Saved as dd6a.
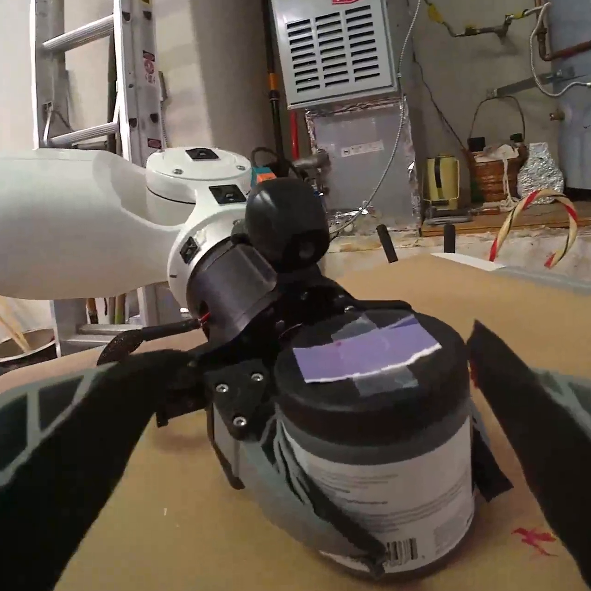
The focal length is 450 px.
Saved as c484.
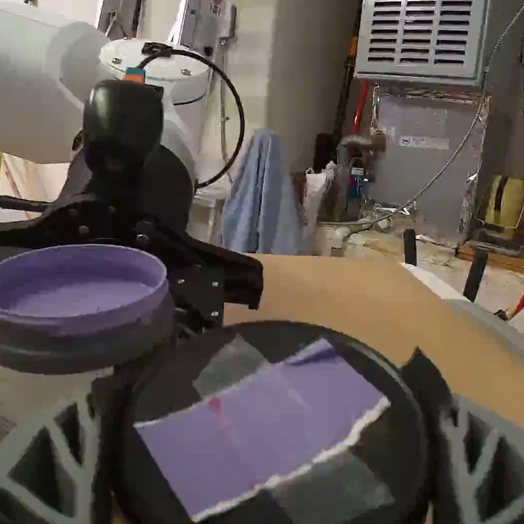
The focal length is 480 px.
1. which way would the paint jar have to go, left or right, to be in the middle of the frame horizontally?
Right.
